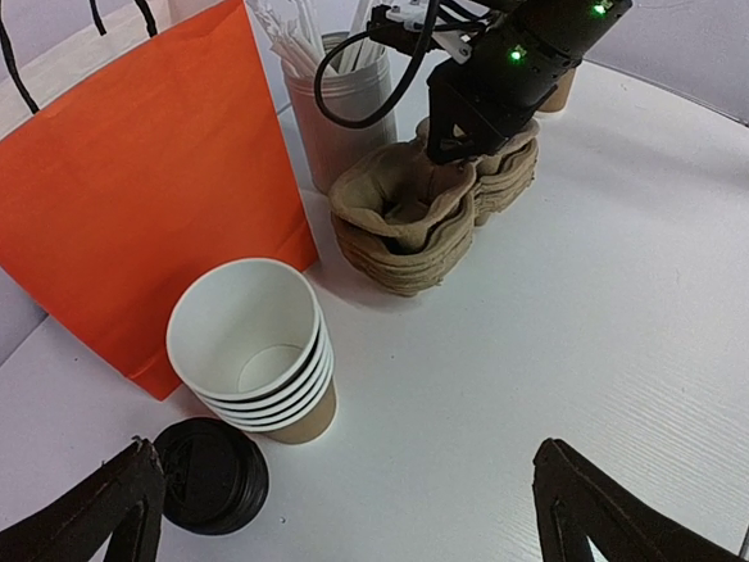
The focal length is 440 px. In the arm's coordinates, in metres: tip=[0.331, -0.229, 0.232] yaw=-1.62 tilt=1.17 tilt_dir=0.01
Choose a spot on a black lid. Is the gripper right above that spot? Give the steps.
Black lid: at (217, 481)
Going straight down, the gripper lands at: (398, 532)
Offset right in the image ≈ -0.124 m
Offset up in the image ≈ 0.030 m
Image right, in the arm's axes = (cos(yaw), sin(yaw)) = (cos(-1.62), sin(-1.62)) = (-0.049, -0.999)
Image up, in the arm's axes = (-sin(yaw), cos(yaw)) = (0.999, -0.049)
Move = offset right × image right + offset up × image up = -0.124 × (-0.049, -0.999) + 0.030 × (0.999, -0.049) = (0.036, 0.122) m
New position = tip + move = (0.331, -0.229) + (0.036, 0.122) = (0.367, -0.107) m
Length of the move = √(0.036² + 0.122²) = 0.127 m
Lined up (within 0.02 m)? 0.127 ≥ 0.02, so no
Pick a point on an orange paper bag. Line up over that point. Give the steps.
Orange paper bag: at (149, 177)
Going straight down, the gripper lands at: (398, 532)
Offset right in the image ≈ -0.131 m
Offset up in the image ≈ 0.173 m
Image right, in the arm's axes = (cos(yaw), sin(yaw)) = (cos(-1.62), sin(-1.62)) = (-0.049, -0.999)
Image up, in the arm's axes = (-sin(yaw), cos(yaw)) = (0.999, -0.049)
Move = offset right × image right + offset up × image up = -0.131 × (-0.049, -0.999) + 0.173 × (0.999, -0.049) = (0.179, 0.122) m
New position = tip + move = (0.331, -0.229) + (0.179, 0.122) = (0.510, -0.107) m
Length of the move = √(0.179² + 0.122²) = 0.217 m
Already lined up (within 0.02 m)? 0.217 ≥ 0.02, so no
